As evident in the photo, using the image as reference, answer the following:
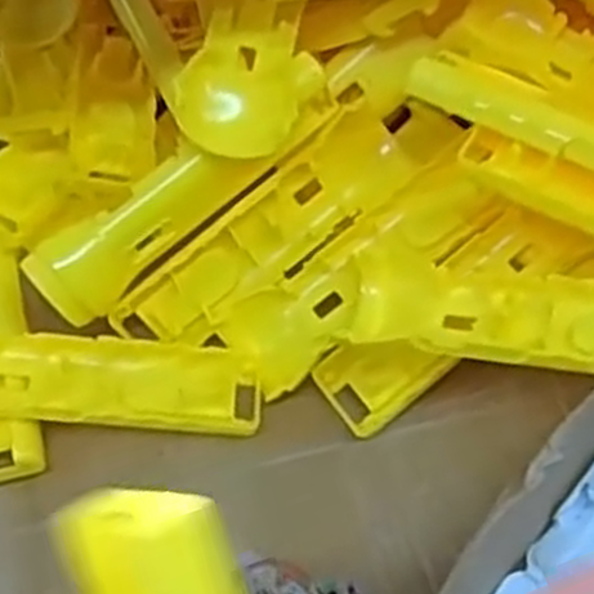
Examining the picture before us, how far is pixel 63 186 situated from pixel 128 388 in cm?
11.4

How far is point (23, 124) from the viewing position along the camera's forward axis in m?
0.525

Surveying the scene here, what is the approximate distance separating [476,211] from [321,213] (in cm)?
7.6

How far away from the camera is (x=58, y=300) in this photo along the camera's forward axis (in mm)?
464

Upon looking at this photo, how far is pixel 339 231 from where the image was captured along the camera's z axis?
49.4 centimetres

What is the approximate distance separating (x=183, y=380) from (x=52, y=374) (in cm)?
6.0

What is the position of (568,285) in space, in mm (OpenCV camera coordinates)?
(116, -5, 424)

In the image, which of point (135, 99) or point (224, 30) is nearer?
point (224, 30)

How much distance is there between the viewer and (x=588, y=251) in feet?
1.488

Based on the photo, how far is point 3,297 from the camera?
0.510 m

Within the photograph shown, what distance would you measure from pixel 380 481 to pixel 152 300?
13.8 centimetres

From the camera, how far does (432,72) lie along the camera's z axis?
17.25 inches

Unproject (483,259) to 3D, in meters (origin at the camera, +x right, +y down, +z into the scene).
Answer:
(0.089, -0.018, 0.477)

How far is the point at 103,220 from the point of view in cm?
46.4

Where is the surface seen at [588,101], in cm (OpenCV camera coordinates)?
(13.2, -8.9, 45.0)

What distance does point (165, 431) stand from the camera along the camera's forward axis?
0.471 metres

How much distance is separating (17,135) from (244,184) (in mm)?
128

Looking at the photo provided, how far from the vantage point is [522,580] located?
1.383 ft

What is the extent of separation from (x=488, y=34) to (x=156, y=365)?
0.218 meters

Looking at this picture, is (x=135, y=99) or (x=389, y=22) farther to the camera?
(x=135, y=99)

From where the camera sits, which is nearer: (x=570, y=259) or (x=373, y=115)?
(x=570, y=259)
